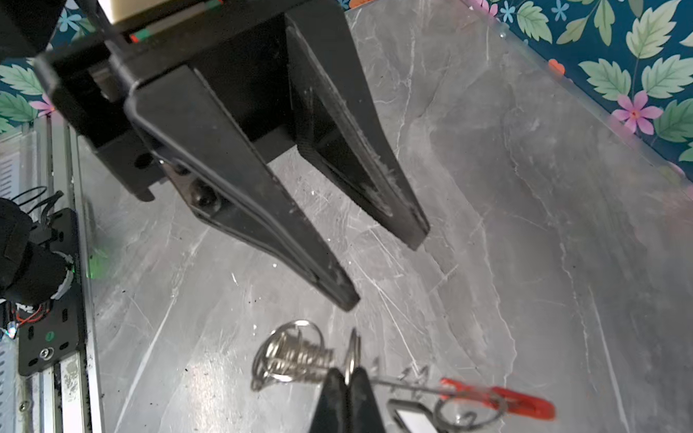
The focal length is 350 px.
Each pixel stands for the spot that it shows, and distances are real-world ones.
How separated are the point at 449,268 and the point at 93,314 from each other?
1.432 feet

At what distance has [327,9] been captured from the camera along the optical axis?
0.360ft

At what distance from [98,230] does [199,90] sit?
1.647ft

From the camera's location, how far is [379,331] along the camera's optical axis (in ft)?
1.304

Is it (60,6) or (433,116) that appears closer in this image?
(60,6)

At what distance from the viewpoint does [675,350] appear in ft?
1.180

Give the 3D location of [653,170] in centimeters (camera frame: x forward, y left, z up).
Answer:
(44.2, -39.0, 5.6)

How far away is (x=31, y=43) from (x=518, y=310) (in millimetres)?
436

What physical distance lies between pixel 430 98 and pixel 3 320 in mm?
624

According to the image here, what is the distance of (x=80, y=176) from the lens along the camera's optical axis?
53.0 centimetres

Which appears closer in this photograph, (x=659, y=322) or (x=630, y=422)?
(x=630, y=422)

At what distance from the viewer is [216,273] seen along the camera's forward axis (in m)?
0.445

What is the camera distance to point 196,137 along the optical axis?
0.091m

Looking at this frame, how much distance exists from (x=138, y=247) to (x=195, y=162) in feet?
1.484

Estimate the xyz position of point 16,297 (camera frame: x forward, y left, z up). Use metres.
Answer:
(0.399, 0.371, -0.084)

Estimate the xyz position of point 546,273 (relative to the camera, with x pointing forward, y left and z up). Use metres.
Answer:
(0.403, -0.227, -0.059)

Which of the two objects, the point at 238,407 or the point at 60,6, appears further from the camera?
the point at 238,407

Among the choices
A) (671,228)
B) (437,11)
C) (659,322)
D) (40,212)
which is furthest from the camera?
(437,11)

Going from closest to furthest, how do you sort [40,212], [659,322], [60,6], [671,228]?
[60,6]
[659,322]
[671,228]
[40,212]

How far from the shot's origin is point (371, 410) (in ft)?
0.260

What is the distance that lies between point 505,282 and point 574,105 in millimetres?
281

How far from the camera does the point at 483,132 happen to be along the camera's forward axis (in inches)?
19.38

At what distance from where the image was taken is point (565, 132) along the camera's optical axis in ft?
1.567
